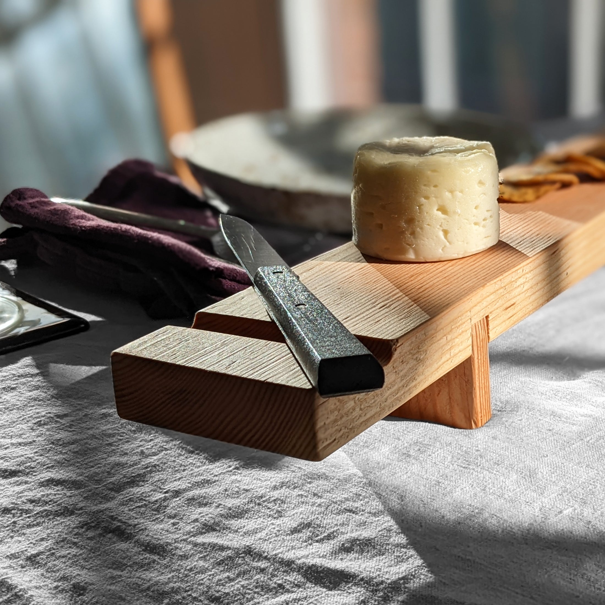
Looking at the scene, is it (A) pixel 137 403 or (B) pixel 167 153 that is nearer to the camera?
(A) pixel 137 403

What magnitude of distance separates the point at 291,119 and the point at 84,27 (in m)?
1.52

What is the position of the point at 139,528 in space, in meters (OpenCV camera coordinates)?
(-0.09, 0.12, 0.41)

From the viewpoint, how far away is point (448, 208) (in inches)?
19.1

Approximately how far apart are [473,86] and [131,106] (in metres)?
1.29

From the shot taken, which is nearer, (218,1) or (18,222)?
(18,222)

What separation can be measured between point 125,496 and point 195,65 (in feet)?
8.02

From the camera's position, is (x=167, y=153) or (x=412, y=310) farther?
(x=167, y=153)

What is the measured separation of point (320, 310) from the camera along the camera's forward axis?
0.39 meters

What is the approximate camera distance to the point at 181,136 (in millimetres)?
2492

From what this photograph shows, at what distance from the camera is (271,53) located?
2.92m

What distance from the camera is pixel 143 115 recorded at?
8.29ft

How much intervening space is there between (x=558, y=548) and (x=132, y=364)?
243 mm

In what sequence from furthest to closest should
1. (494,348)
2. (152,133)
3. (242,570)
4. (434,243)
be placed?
(152,133), (494,348), (434,243), (242,570)

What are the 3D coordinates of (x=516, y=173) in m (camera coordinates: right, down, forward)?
(0.21, -0.13, 0.73)

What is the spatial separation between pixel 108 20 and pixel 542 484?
2.33 metres

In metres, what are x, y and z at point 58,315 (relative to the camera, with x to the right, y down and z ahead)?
(-0.20, 0.01, 0.61)

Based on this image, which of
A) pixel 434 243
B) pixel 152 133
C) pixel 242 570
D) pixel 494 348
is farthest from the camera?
pixel 152 133

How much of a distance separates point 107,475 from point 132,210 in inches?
17.0

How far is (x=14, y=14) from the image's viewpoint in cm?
214

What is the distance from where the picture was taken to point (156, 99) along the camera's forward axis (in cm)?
257

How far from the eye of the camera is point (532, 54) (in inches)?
112

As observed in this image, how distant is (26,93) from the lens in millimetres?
2244
